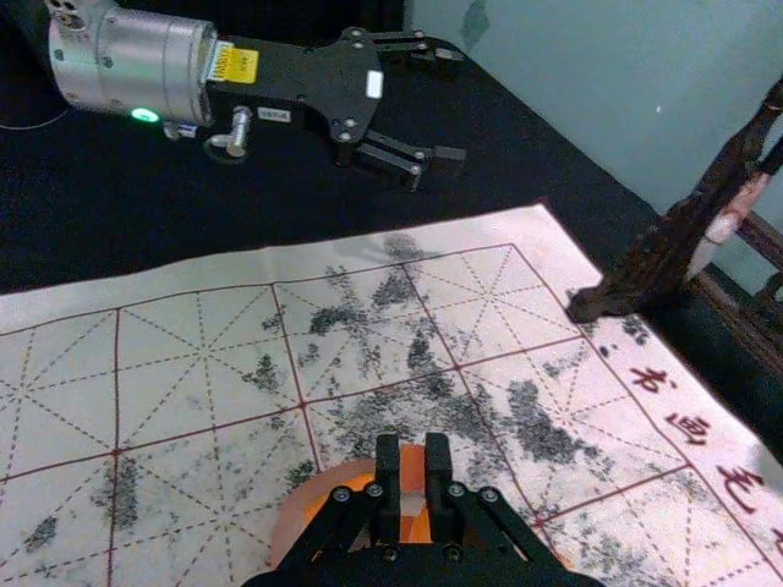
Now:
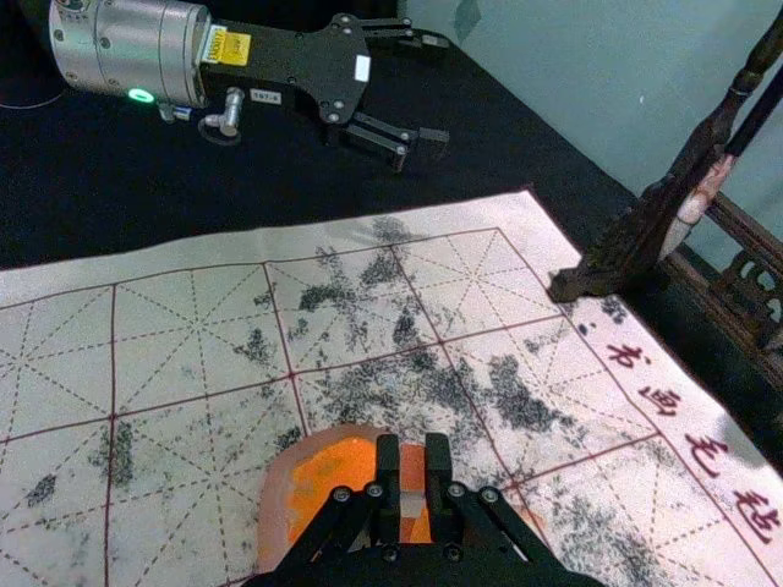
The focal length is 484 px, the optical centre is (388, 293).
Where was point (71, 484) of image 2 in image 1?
[72, 527]
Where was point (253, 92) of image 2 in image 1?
[261, 110]
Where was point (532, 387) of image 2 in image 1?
[554, 414]
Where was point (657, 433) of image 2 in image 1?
[687, 464]
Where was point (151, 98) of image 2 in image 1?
[155, 117]
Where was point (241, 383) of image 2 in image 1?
[250, 414]
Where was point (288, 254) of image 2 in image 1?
[296, 275]
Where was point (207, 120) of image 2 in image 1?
[213, 140]
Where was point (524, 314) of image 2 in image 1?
[542, 336]
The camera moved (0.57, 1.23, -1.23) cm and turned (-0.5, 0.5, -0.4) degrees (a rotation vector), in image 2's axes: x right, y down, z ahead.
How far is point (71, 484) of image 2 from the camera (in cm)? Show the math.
Match in image 1: (72, 527)
Lens distortion: small
Without the rotation = (72, 527) rotated by (0.5, -0.5, 0.4) degrees = (66, 521)
Shift in y = 521 - 484 = 37 px
Pixels from centre = 521 - 293 = 228 px
Depth = (focal length * move down - pixels from centre * move ahead) / shift = (484 * 1.23 - 228 * (-1.23)) / 37 = (595.32 - (-280.44)) / 37 = 875.76 / 37 = 23.7 cm
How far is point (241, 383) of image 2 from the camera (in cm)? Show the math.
Match in image 1: (250, 414)
Lens distortion: small
Without the rotation = (250, 414) rotated by (0.5, -0.5, 0.4) degrees = (245, 409)
Shift in y = 409 - 383 = 26 px
Pixels from centre = 409 - 293 = 116 px
Depth = (focal length * move down - pixels from centre * move ahead) / shift = (484 * 1.23 - 116 * (-1.23)) / 26 = (595.32 - (-142.68)) / 26 = 738 / 26 = 28.4 cm
